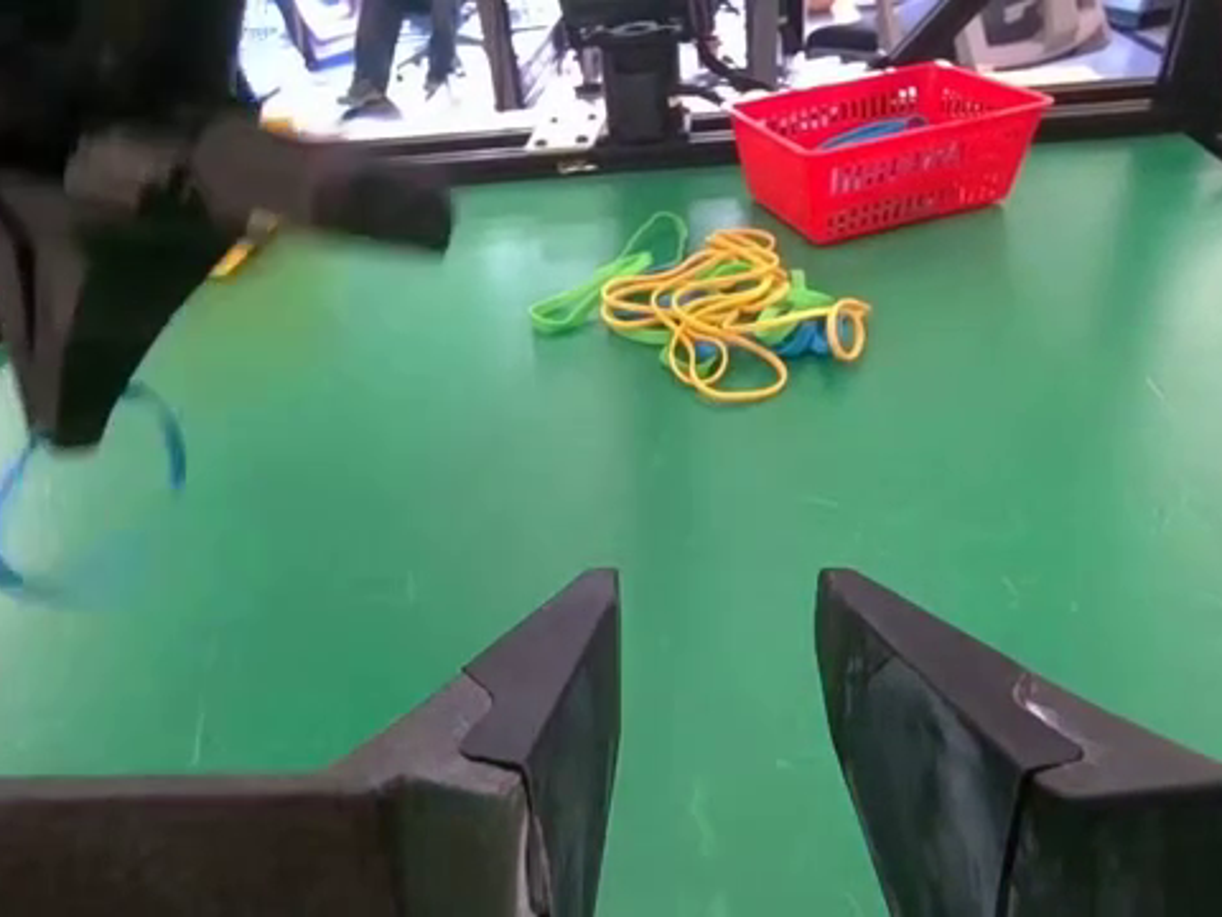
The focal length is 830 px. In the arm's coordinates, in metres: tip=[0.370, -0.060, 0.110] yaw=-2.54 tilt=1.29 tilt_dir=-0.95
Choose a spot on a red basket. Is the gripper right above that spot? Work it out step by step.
Red basket: pixel (869, 187)
Where the gripper would land: below the picture
Error right in the picture ≈ 0.105 m
Error up in the picture ≈ 0.363 m
Picture right, in the arm's axes = (cos(yaw), sin(yaw)) = (cos(-2.54), sin(-2.54)) = (-0.824, -0.566)
Picture up, in the arm's axes = (-sin(yaw), cos(yaw)) = (0.566, -0.824)
Move = error right × picture right + error up × picture up = 0.105 × (-0.824, -0.566) + 0.363 × (0.566, -0.824) = (0.119, -0.359) m
New position = tip + move = (0.370, -0.060) + (0.119, -0.359) = (0.489, -0.419) m
Distance to move = √(0.119² + (-0.359)²) = 0.378 m
Lined up (within 0.02 m)? 0.378 ≥ 0.02, so no
